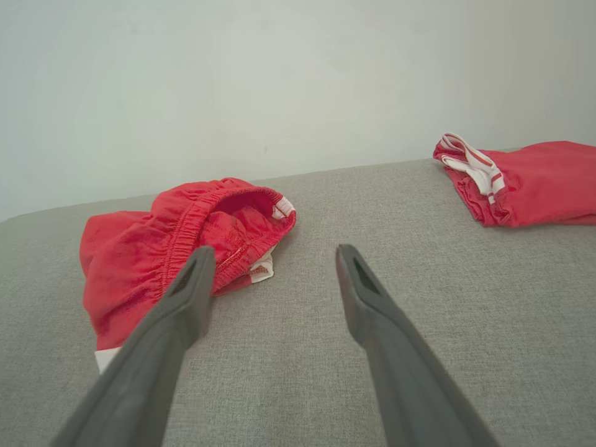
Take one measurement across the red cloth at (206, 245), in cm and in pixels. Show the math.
Physical size: about 18.8 cm
Edges: (85, 288), (295, 214)
Size in the image = sqrt((295 - 85)^2 + (288 - 214)^2) = 223 px
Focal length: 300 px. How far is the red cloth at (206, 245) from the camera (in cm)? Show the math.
Distance from the camera = focal length * physical size / size in the image = 300 * 18.8 / 223 = 25.3 cm
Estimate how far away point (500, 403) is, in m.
0.167
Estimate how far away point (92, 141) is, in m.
0.635
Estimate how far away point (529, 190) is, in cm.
26.6
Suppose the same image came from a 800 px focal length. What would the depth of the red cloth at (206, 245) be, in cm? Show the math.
Distance from the camera = focal length * physical size / size in the image = 800 * 18.8 / 223 = 67.4 cm
